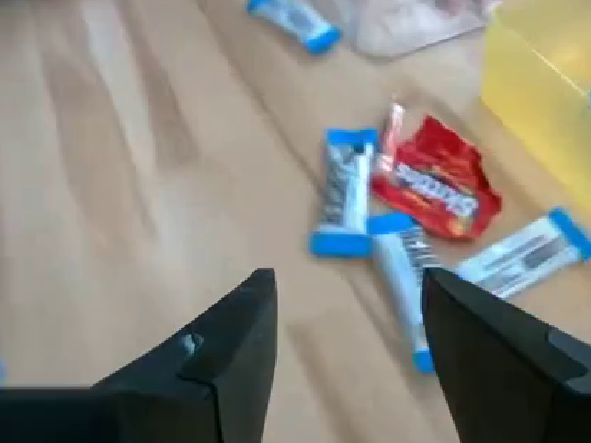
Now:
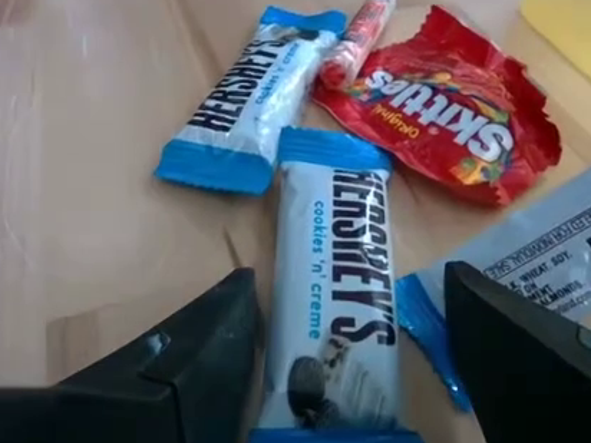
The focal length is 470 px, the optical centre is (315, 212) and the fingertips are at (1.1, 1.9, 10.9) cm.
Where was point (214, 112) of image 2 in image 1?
[331, 214]
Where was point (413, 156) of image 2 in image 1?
[428, 221]
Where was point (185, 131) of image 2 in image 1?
[321, 227]
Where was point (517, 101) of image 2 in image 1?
[477, 180]
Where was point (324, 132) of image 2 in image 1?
[386, 216]
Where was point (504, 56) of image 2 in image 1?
[468, 147]
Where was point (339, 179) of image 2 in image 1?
[403, 238]
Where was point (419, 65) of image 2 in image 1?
[424, 159]
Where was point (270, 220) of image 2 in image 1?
[373, 268]
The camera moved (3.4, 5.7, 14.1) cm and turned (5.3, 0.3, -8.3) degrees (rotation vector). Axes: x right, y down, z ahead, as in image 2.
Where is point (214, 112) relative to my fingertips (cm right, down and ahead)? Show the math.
Match in image 1: (331, 214)
Lens distortion: small
Without the rotation = (331, 214) rotated by (-5.3, -0.3, 8.3) degrees = (325, 260)
Parallax in y = 260 - 112 = 148 px
Pixels from centre = 260 - 212 = 48 px
Depth = (focal length * move down - pixels from centre * move ahead) / parallax = (470 * 5.7 - 48 * 14.1) / 148 = (2679 - 676.8) / 148 = 2002.2 / 148 = 13.5 cm
Right of the camera = (x - centre x) * depth / focal length = (214 - 315) * 13.5 / 470 = -2.9 cm
Down from the camera = (y - centre y) * depth / focal length = (112 - 212) * 13.5 / 470 = -2.9 cm
From the fingertips = (right, down, depth) - fingertips = (-2.9, -2.9, 13.5) - (1.1, 1.9, 10.9) = (-4.0, -4.8, 2.6) cm
Is that point where the fingertips would close? no
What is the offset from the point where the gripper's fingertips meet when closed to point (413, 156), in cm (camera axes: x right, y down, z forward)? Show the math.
Match in image 1: (428, 221)
Lens distortion: small
Without the rotation = (428, 221) rotated by (-5.3, -0.3, 8.3) degrees = (421, 281)
Parallax in y = 281 - 156 = 125 px
Pixels from centre = 281 - 212 = 69 px
Depth = (focal length * move down - pixels from centre * move ahead) / parallax = (470 * 5.7 - 69 * 14.1) / 125 = (2679 - 972.9) / 125 = 1706.1 / 125 = 13.6 cm
Right of the camera = (x - centre x) * depth / focal length = (413 - 315) * 13.6 / 470 = 2.8 cm
Down from the camera = (y - centre y) * depth / focal length = (156 - 212) * 13.6 / 470 = -1.6 cm
From the fingertips = (right, down, depth) - fingertips = (2.8, -1.6, 13.6) - (1.1, 1.9, 10.9) = (1.7, -3.5, 2.7) cm
Is that point where the fingertips would close? no
